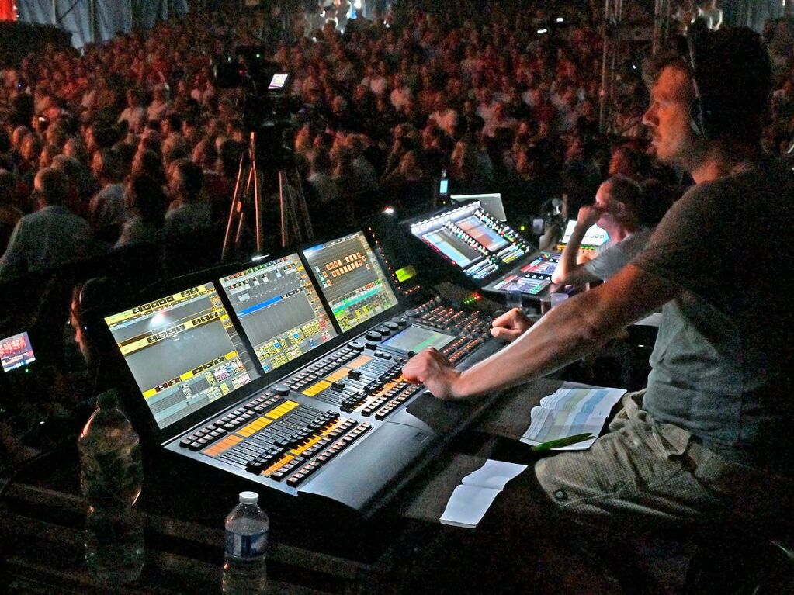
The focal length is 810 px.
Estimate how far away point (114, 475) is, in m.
1.602
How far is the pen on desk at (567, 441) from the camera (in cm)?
188.9
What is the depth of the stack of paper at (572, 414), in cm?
210.2
